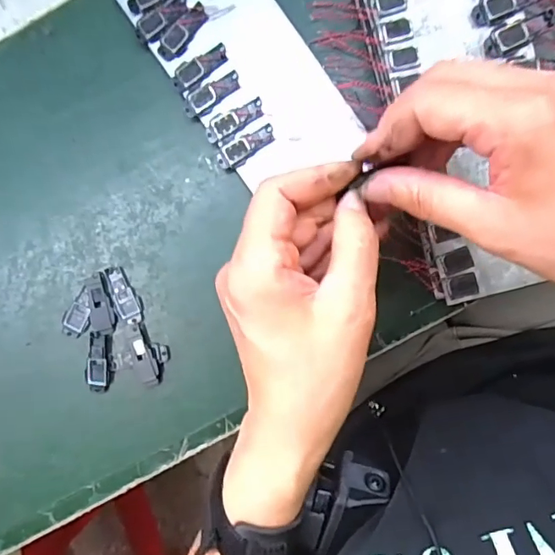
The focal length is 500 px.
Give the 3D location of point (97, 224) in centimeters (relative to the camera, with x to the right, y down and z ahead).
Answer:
(-11.9, -3.5, 33.2)

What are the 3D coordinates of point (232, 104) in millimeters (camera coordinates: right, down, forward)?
(-29, -109, 317)

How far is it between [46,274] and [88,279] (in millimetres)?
30

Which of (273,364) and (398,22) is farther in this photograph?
(398,22)

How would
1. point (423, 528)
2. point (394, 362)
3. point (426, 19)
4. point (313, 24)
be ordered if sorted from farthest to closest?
point (394, 362) > point (313, 24) > point (426, 19) > point (423, 528)

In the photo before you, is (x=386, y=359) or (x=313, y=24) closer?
(x=313, y=24)

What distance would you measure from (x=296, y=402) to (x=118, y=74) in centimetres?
24.8

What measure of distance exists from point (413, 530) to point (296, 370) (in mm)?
82

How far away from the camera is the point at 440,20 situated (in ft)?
0.93

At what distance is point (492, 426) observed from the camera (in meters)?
0.26

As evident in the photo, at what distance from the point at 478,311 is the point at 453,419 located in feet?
0.65

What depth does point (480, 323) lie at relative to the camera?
18.14 inches

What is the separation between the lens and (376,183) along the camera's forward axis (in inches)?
8.91

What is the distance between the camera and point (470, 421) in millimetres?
278

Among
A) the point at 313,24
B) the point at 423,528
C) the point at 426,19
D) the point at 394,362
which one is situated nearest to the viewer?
the point at 423,528

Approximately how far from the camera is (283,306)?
0.683ft

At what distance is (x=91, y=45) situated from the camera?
334 millimetres

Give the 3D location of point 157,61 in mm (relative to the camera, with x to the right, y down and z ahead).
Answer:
(-77, -139, 323)

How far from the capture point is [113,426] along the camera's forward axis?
332 millimetres

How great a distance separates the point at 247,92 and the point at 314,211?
12.1 centimetres

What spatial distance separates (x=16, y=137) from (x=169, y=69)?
114 millimetres

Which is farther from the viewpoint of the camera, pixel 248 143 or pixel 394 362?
pixel 394 362

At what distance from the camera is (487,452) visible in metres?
0.24
